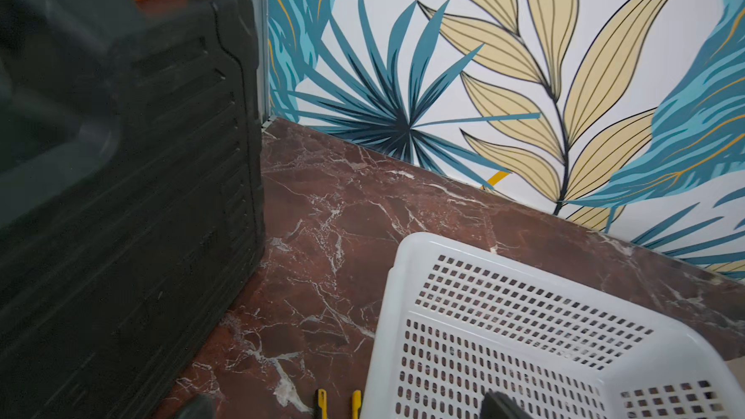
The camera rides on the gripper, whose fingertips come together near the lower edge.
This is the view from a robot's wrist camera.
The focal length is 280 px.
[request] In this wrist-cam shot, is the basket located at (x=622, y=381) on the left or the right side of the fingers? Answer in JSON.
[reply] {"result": "right"}
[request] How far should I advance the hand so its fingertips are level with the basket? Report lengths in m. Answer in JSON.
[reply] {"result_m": 0.17}
